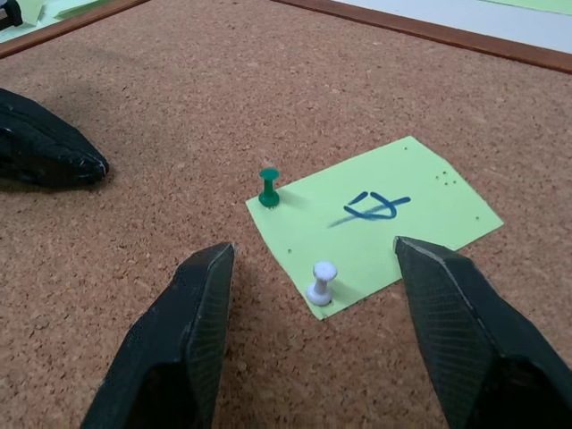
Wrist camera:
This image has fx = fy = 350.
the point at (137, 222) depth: 5 in
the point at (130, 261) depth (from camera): 5 in
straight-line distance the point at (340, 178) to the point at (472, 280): 3 in
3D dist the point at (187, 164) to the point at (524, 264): 5 in
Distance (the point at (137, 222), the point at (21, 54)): 7 in
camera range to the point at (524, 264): 4 in
